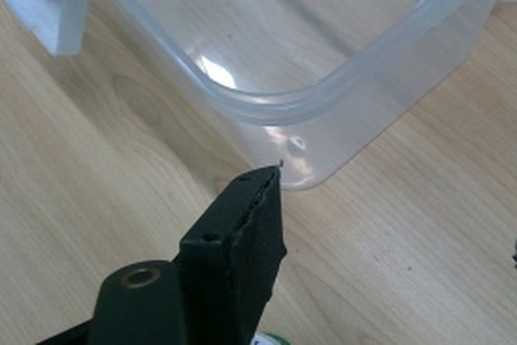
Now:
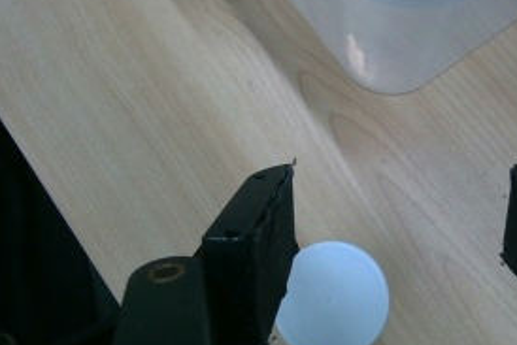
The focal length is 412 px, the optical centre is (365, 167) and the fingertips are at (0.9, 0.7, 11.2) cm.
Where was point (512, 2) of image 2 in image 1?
[396, 100]
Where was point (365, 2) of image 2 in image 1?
[258, 128]
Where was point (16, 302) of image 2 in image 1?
out of view
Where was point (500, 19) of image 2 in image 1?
[388, 115]
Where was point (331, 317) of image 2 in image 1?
out of view
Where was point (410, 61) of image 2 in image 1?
[312, 159]
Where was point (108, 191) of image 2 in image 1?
[27, 315]
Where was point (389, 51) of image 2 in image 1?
[291, 155]
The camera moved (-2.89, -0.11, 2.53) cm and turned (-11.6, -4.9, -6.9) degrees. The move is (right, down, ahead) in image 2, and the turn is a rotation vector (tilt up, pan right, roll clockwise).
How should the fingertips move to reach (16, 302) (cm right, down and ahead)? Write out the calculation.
Match in image 1: out of view, so can't triangulate
Depth ≈ 23.6 cm
Right of the camera ≈ -20.2 cm
Down from the camera ≈ 7.8 cm
From the fingertips = (right, down, depth) - fingertips = (-20.2, 7.8, 23.6) - (0.9, 0.7, 11.2) = (-21.1, 7.1, 12.4) cm
If I closed now, would that point be between the fingertips? no
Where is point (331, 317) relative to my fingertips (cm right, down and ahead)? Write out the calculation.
Match in image 1: out of view, so can't triangulate
Depth ≈ 14.0 cm
Right of the camera = (x - centre x) * depth / focal length = (331 - 365) * 14.0 / 412 = -1.2 cm
Down from the camera = (y - centre y) * depth / focal length = (317 - 167) * 14.0 / 412 = 5.1 cm
From the fingertips = (right, down, depth) - fingertips = (-1.2, 5.1, 14.0) - (0.9, 0.7, 11.2) = (-2.1, 4.4, 2.8) cm
If I closed now, would that point be between the fingertips? no
